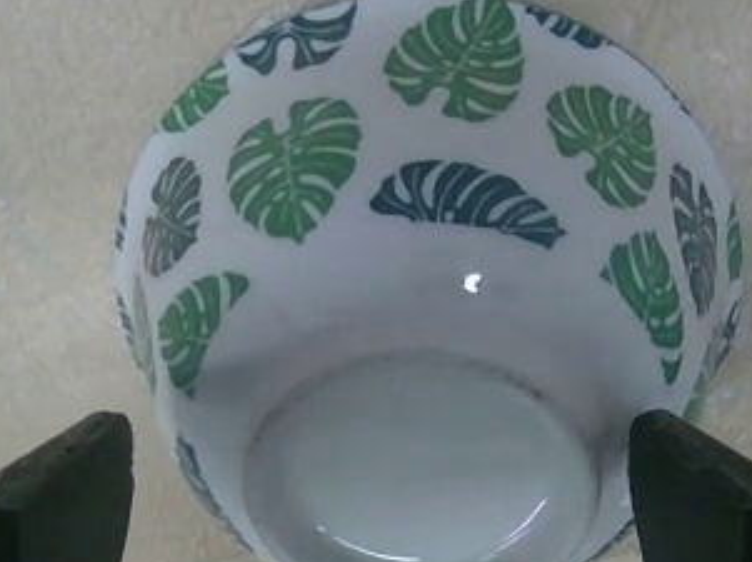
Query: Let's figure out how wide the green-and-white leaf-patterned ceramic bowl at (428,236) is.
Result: ~9.4 centimetres.
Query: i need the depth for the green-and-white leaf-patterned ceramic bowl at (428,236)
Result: ~14.0 centimetres.
